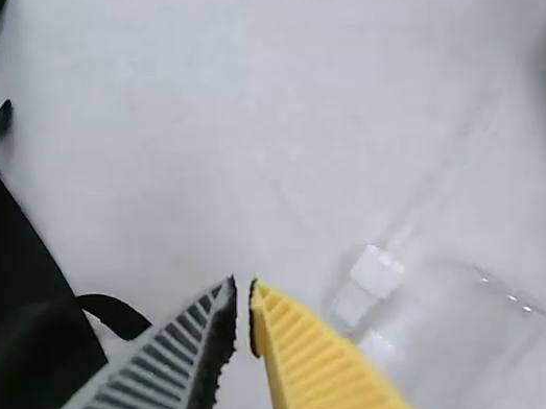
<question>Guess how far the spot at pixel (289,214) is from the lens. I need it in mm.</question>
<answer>~276 mm.</answer>
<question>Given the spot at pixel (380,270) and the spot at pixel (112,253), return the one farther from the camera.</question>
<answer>The spot at pixel (112,253).</answer>
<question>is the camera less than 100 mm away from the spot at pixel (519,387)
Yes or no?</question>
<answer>No.</answer>
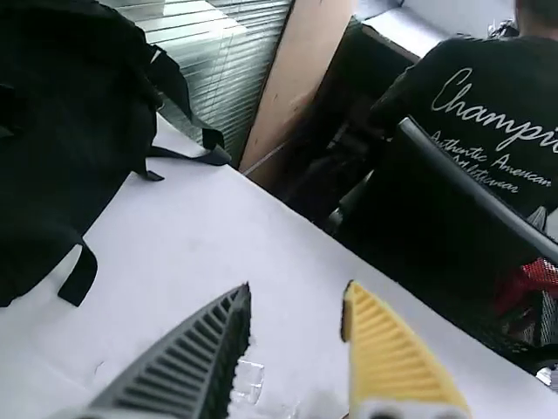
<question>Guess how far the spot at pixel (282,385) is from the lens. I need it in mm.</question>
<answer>~421 mm.</answer>
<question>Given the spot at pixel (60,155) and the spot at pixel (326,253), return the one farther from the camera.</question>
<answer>The spot at pixel (326,253).</answer>
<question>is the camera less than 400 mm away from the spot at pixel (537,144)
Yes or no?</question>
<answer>No.</answer>
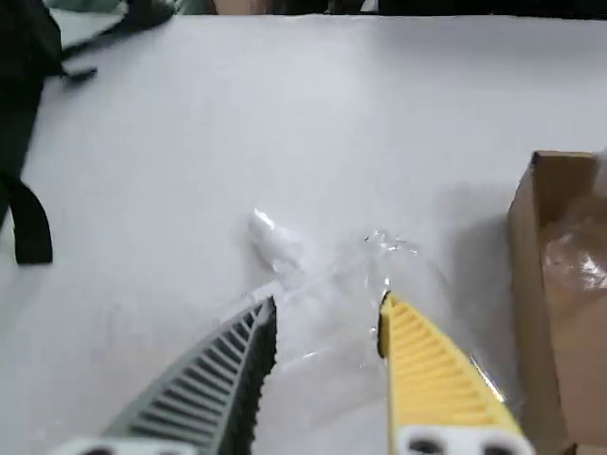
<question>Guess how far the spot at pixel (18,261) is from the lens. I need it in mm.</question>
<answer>~270 mm.</answer>
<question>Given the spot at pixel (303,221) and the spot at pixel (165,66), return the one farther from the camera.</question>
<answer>The spot at pixel (165,66).</answer>
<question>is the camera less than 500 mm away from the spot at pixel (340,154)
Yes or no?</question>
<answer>Yes.</answer>
